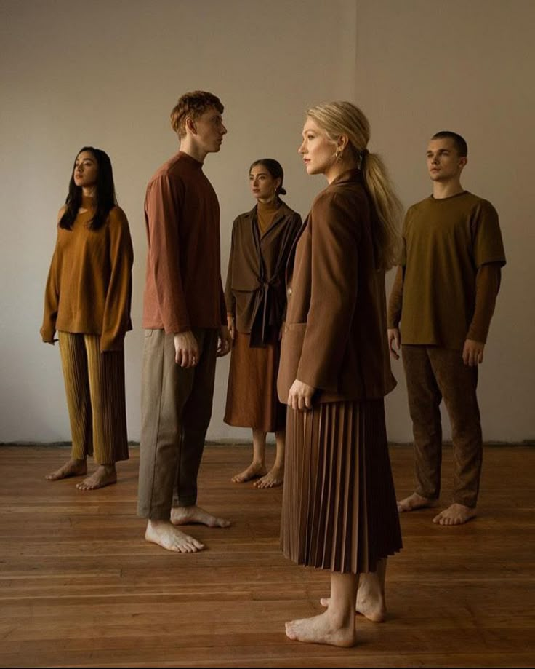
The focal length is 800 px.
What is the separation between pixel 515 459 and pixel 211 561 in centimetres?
233

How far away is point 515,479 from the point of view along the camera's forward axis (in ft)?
13.1

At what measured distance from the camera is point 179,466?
3098mm

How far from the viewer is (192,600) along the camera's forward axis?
238cm

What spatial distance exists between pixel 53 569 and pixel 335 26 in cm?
351

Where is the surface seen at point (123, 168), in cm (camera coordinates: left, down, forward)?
(84, -97, 470)

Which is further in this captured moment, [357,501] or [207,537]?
[207,537]

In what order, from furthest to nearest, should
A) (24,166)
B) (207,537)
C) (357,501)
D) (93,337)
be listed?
1. (24,166)
2. (93,337)
3. (207,537)
4. (357,501)

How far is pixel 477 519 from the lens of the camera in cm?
328

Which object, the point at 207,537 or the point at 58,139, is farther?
the point at 58,139

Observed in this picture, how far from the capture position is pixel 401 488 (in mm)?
3752

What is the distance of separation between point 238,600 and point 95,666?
54 centimetres

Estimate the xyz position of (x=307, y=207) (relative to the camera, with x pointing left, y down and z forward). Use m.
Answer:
(-0.24, -0.76, 4.83)

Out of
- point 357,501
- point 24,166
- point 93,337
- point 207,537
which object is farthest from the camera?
point 24,166

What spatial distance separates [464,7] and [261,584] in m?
3.62

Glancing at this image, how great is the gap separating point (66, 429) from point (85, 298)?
1287mm

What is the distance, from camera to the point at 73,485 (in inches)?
148

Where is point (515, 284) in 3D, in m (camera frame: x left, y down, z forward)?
(-1.49, -0.30, 4.85)

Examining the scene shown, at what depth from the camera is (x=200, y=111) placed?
114 inches

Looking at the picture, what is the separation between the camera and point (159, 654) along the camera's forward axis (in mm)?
2018

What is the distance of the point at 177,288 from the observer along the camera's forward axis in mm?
2752

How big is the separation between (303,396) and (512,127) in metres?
3.34

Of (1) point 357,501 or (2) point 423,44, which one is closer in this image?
(1) point 357,501
